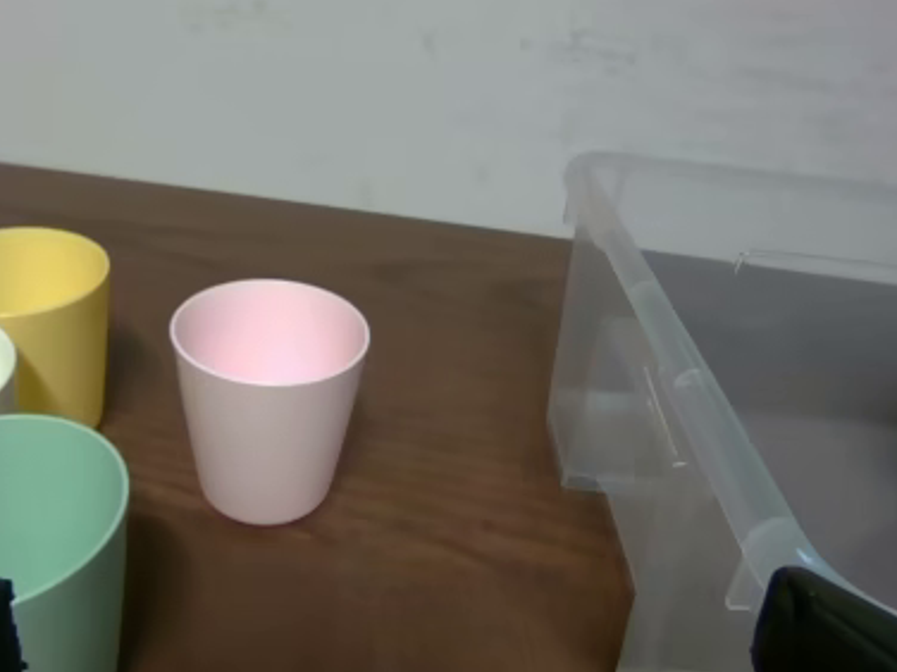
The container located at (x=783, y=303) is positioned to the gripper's right.
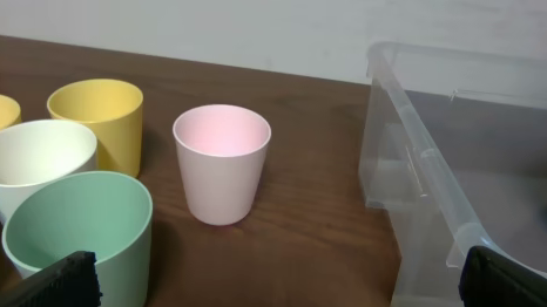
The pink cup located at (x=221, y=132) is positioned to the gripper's left.
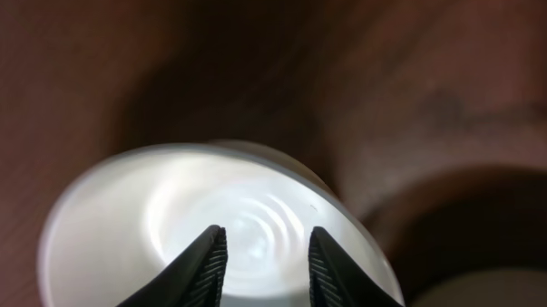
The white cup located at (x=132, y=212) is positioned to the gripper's left.
